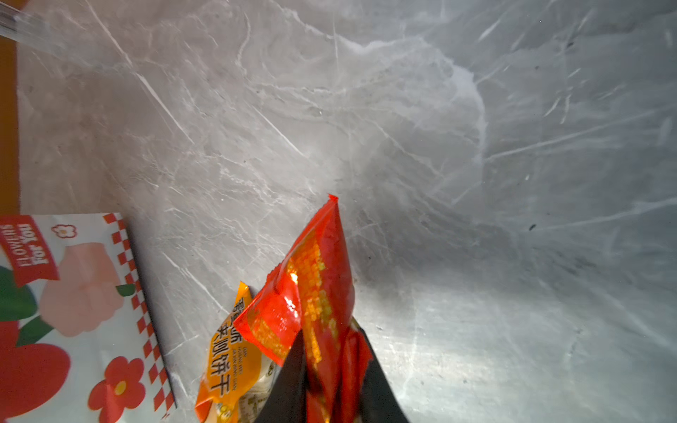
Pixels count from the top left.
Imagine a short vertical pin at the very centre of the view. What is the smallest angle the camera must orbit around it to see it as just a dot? Around 23°.
